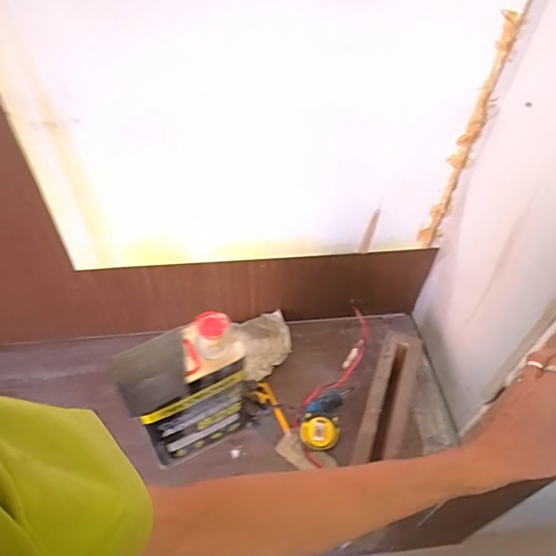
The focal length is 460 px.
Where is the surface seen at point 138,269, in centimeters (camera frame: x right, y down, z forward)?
(-24.6, -1.4, 80.8)

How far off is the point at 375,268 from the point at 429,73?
37.0 cm

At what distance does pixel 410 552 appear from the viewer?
1249 mm

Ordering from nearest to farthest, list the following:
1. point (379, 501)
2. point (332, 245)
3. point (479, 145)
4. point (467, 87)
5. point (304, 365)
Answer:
point (379, 501), point (467, 87), point (479, 145), point (332, 245), point (304, 365)

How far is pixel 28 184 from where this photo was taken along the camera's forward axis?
68.3cm

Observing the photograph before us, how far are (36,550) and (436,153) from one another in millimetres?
681

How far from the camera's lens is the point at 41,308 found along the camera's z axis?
873 millimetres

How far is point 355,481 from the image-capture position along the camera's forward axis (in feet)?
1.237

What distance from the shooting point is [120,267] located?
794mm

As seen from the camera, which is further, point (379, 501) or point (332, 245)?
point (332, 245)

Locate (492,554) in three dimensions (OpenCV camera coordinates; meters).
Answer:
(0.600, 0.771, 1.280)

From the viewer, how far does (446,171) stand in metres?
0.727

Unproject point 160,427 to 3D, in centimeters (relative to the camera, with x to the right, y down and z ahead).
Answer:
(-16.8, 21.4, 65.4)

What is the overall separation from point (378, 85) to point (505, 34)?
0.167 metres

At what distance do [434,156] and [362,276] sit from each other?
0.881 ft

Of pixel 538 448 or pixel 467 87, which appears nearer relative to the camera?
pixel 538 448

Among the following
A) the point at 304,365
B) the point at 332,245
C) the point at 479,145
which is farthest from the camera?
the point at 304,365

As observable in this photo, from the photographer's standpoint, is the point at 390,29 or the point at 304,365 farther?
the point at 304,365

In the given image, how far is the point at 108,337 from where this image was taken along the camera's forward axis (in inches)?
36.48

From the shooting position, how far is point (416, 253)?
2.827 ft

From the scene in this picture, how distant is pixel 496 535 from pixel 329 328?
86.3 centimetres

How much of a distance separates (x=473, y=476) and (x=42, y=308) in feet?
2.610

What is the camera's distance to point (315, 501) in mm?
370
